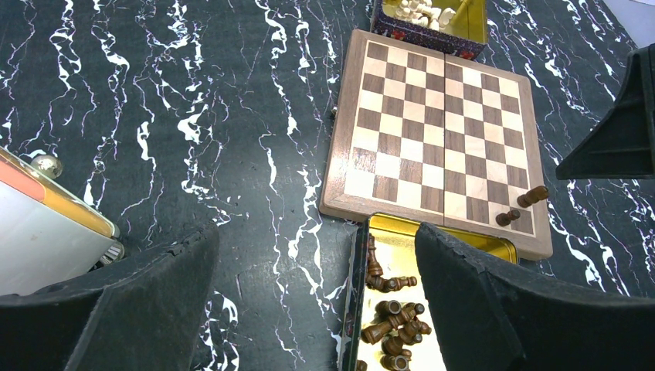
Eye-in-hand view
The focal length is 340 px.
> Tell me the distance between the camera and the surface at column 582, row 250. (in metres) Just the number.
0.436
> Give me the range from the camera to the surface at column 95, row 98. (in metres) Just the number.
0.397
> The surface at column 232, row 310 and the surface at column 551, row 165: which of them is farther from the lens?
surface at column 551, row 165
